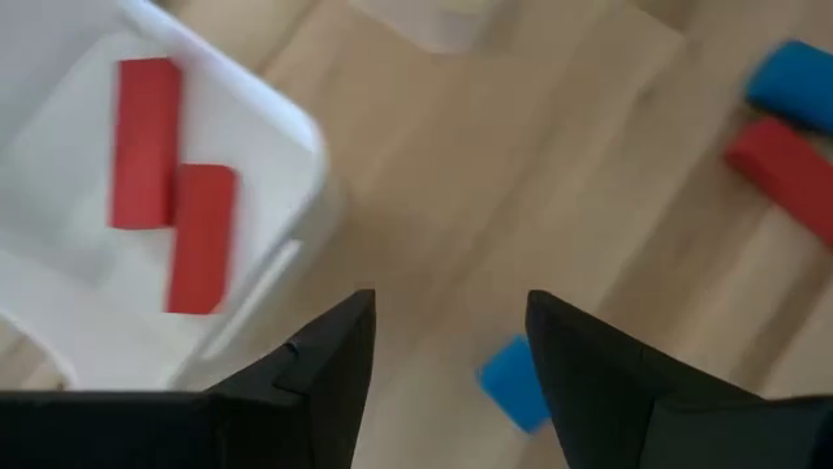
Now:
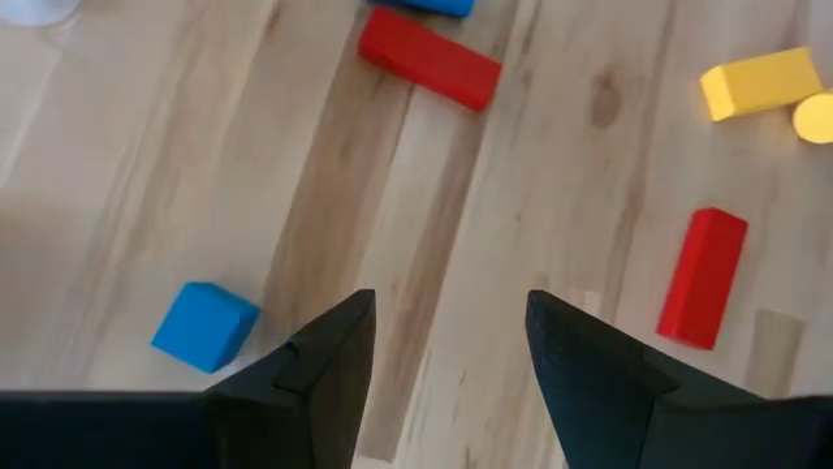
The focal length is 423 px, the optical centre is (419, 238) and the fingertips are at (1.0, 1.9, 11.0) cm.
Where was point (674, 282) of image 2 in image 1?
out of view
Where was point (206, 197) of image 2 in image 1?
[536, 248]
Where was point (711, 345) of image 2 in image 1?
out of view
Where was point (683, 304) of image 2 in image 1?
out of view
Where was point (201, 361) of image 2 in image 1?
[519, 414]
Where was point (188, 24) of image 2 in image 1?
[566, 78]
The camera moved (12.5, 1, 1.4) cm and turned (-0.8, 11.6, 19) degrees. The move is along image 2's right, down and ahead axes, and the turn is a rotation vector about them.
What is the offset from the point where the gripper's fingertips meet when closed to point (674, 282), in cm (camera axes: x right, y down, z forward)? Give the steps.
In image 1: out of view, so can't triangulate
Depth ~ 23.9 cm
Right of the camera ~ 14.6 cm
Down from the camera ~ 2.5 cm
Offset = (right, down, depth) - fingertips = (14.6, 2.5, 23.9) - (1.0, 1.9, 11.0) = (13.6, 0.6, 12.9) cm
Between the fingers? no
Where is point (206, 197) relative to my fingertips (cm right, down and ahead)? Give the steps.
In image 1: (536, 248)
Lens distortion: small
With the camera's turn undone = (536, 248) rotated by (0.8, -11.6, -19) degrees = (445, 218)
Disparity in x = 445 - 206 = 239 px
Pixels from centre = 445 - 419 = 26 px
Depth = (focal length * move right - pixels from centre * move ahead) / disparity = (423 * 12.5 - 26 * 1.4) / 239 = (5287.5 - 36.4) / 239 = 5251.1 / 239 = 22.0 cm
Right of the camera = (x - centre x) * depth / focal length = (206 - 419) * 22.0 / 423 = -11.1 cm
Down from the camera = (y - centre y) * depth / focal length = (197 - 238) * 22.0 / 423 = -2.1 cm
Offset = (right, down, depth) - fingertips = (-11.1, -2.1, 22.0) - (1.0, 1.9, 11.0) = (-12.1, -4.0, 11.0) cm
Between the fingers? no
